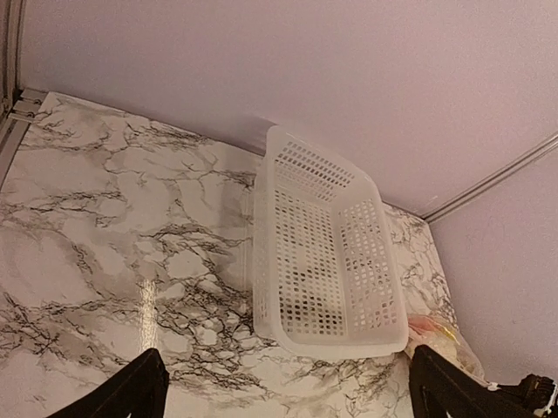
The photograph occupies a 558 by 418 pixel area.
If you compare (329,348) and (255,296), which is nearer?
(329,348)

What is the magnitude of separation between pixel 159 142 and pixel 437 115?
548 millimetres

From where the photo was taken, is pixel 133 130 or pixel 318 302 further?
pixel 318 302

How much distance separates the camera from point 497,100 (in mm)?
518

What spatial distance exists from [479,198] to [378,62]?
0.687m

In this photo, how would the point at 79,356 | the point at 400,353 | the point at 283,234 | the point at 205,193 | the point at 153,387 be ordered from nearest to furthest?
the point at 153,387 < the point at 79,356 < the point at 205,193 < the point at 283,234 < the point at 400,353

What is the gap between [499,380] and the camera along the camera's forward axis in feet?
2.111

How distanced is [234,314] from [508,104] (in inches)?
29.09

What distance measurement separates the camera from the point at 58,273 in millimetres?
260

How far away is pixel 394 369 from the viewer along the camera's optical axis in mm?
514

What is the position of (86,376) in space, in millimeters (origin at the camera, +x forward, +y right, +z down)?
(229, -209, 171)

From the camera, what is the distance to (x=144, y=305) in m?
0.310

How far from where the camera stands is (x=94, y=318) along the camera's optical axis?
26.5cm

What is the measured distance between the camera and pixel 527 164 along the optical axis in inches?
28.35

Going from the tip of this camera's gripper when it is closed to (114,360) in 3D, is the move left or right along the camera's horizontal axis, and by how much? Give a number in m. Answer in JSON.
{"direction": "left", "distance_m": 0.186}

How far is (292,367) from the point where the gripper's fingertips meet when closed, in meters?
0.340

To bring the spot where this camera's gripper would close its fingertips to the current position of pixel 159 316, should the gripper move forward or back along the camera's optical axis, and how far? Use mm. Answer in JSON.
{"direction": "forward", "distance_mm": 223}

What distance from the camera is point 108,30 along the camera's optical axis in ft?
0.986

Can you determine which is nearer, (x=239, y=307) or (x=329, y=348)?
(x=329, y=348)

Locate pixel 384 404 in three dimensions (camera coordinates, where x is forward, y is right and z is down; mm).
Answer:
(452, 189, 357)

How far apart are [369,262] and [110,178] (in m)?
0.438

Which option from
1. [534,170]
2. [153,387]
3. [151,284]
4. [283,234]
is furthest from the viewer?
[534,170]

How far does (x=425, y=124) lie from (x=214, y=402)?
25.17 inches

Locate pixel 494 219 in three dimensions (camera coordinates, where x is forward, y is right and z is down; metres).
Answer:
(0.793, 0.686, 0.014)

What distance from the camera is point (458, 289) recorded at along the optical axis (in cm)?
84.4

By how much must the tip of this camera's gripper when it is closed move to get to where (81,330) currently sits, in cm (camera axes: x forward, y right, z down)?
(15.7, -22.1, 7.2)

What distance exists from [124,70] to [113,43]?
4.9 cm
